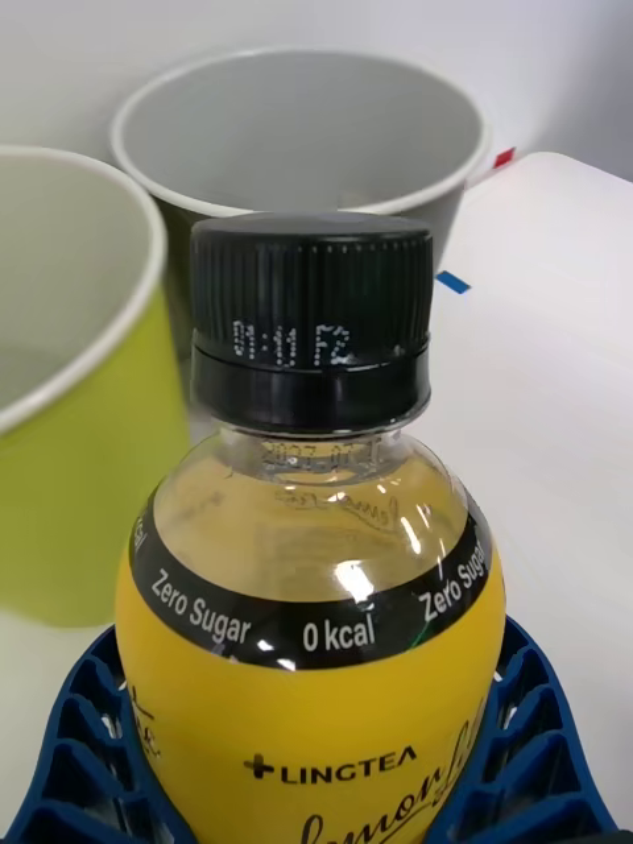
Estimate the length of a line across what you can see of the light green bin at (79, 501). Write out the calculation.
Real size ≈ 27.9 cm
Edge pixels: (94, 161), (94, 625)
Apparent size = 625 − 161 = 464 px
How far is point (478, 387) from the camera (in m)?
0.475
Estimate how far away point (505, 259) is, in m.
0.588
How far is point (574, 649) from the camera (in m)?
0.332
